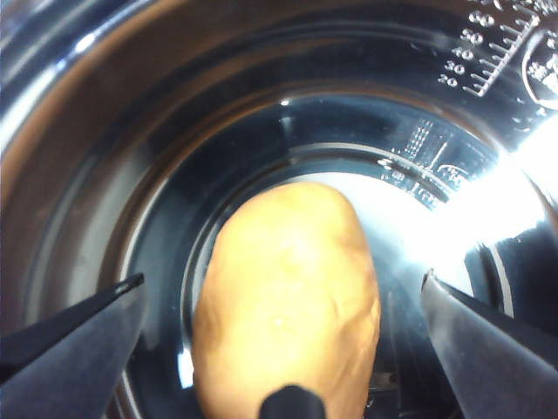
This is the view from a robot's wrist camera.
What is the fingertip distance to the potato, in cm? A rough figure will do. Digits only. 4
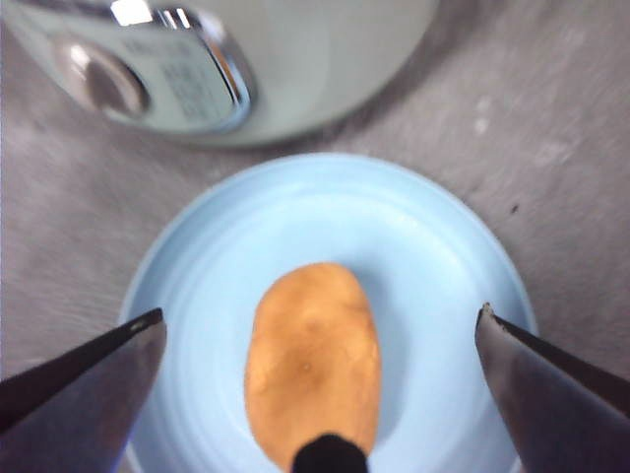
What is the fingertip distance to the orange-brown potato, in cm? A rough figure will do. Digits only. 5
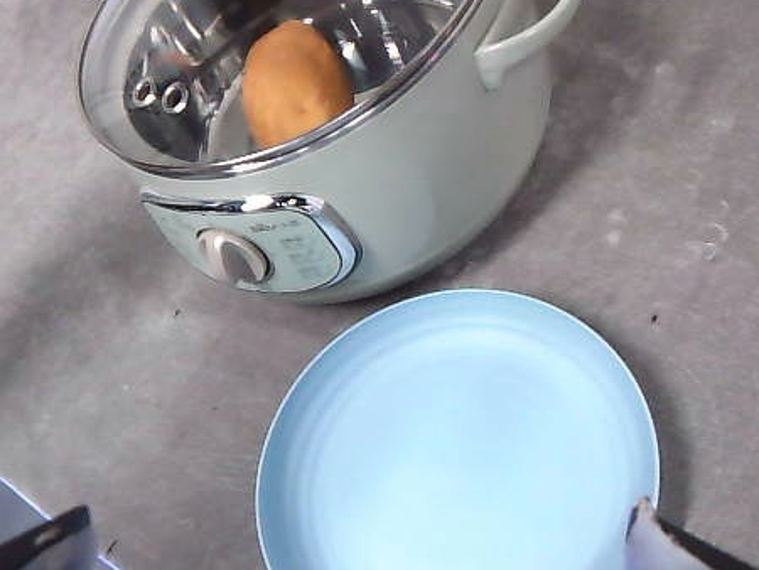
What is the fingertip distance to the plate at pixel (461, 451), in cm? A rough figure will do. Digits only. 26
